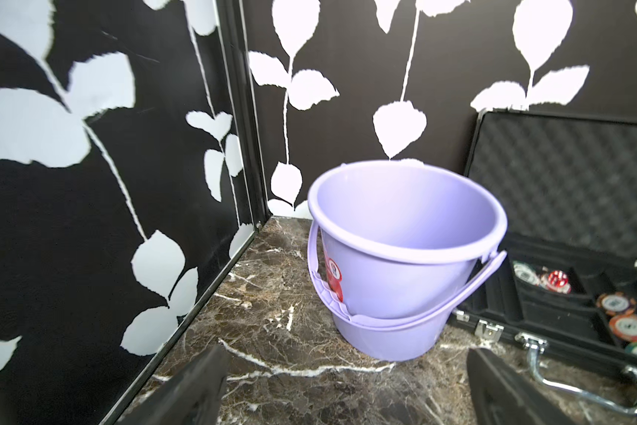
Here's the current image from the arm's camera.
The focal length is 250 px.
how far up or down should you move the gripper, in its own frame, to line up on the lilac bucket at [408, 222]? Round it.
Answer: down by 0.09 meters
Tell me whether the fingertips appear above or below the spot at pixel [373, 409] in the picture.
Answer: above
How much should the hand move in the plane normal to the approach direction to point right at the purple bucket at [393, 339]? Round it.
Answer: right by 0.05 meters, then down by 0.14 meters
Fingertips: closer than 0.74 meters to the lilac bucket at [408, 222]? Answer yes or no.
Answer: yes
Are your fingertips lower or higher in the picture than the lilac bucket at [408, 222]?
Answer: lower
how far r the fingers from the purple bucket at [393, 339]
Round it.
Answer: 0.19 meters
